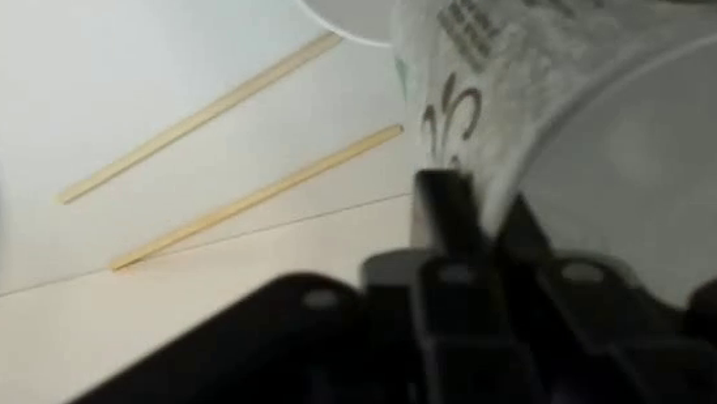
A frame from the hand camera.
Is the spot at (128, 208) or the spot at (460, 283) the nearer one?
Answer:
It looks like the spot at (460, 283) is nearer.
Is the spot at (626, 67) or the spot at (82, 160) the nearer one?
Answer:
It looks like the spot at (626, 67) is nearer.
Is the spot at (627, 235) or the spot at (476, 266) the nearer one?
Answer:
It looks like the spot at (476, 266) is nearer.
